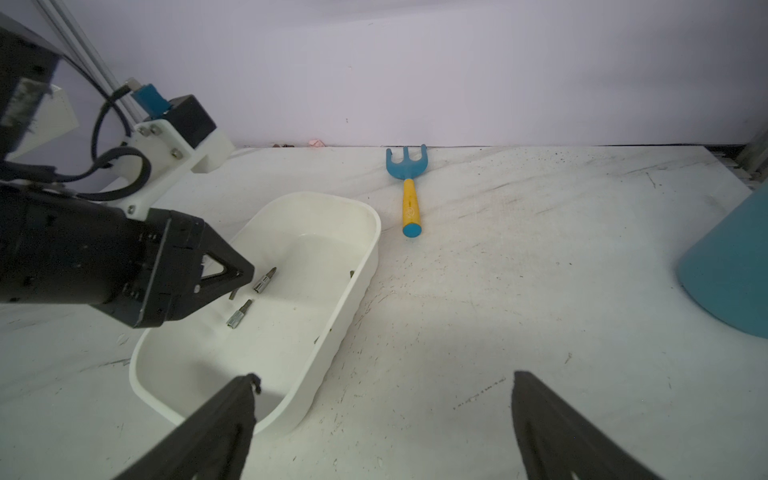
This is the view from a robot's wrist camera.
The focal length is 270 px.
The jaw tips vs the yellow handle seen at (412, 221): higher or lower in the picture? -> Lower.
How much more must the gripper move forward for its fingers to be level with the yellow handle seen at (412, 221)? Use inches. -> ~10.4 inches.
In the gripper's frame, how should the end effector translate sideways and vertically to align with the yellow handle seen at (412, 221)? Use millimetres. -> Right: 41 millimetres, down: 56 millimetres.
